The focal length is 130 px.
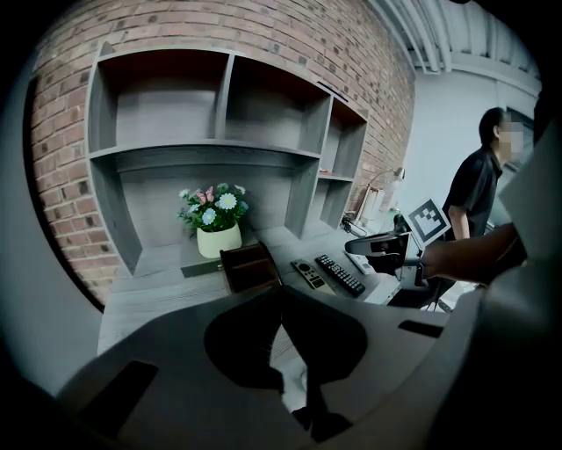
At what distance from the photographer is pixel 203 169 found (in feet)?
1.185

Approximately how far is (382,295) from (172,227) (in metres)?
1.039

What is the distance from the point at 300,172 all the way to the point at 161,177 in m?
0.476

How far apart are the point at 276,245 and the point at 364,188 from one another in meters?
0.878

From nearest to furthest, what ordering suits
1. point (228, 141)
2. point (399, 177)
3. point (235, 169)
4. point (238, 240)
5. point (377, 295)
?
point (228, 141) → point (238, 240) → point (235, 169) → point (399, 177) → point (377, 295)

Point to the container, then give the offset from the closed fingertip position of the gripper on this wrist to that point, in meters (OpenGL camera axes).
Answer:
[250,266], offset (-0.069, -0.037, -0.157)

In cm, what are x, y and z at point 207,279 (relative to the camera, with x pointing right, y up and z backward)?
(-20.0, -15.3, -32.4)

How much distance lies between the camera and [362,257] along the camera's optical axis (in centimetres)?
47.3

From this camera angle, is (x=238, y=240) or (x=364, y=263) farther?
(x=364, y=263)

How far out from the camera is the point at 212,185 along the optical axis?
402 millimetres

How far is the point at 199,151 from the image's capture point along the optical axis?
317 millimetres

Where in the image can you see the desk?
[149,294]

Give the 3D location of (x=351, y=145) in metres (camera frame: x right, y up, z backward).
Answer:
(0.335, 0.366, -0.524)

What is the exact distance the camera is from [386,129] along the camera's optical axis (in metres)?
0.746

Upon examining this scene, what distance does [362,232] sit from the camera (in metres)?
0.662

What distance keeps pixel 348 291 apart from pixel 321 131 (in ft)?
1.662

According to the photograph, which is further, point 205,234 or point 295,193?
point 295,193

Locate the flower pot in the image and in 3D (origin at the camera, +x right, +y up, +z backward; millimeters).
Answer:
(217,239), at (-159, -41, -318)

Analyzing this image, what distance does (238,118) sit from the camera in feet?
1.104

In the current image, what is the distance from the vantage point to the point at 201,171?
36.2 cm
